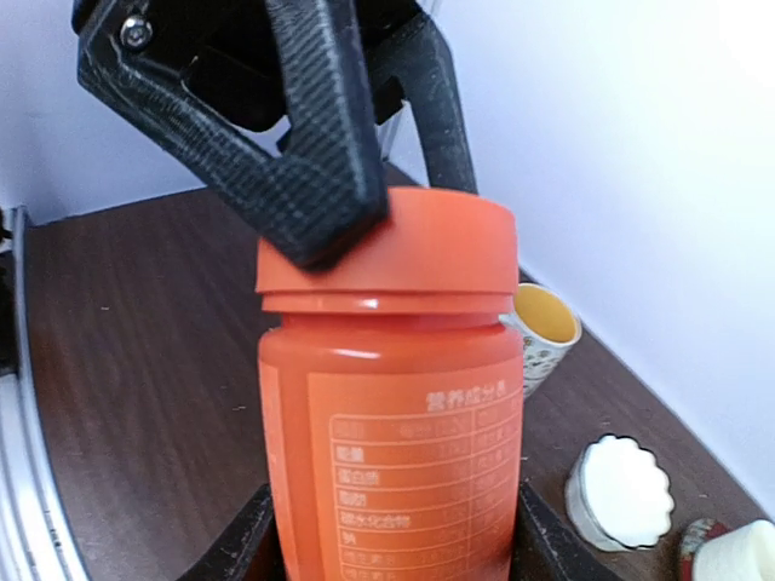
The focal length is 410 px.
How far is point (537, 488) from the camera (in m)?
0.38
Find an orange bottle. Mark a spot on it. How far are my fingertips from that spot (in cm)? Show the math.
Where the fingertips would meet: pixel (400, 507), depth ≈ 9.2 cm
Orange bottle: pixel (391, 363), depth ≈ 5.8 cm
Forward = object depth - fingertip depth = 5.8 - 9.2 = -3.4 cm
Right of the fingertips ≈ -0.2 cm
Down from the fingertips ≈ -4.4 cm
Total distance = sqrt(forward^2 + right^2 + down^2) = sqrt((-3.4)^2 + (-0.2)^2 + (-4.4)^2) = 5.6 cm
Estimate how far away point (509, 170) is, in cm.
68.1
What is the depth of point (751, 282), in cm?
42.0
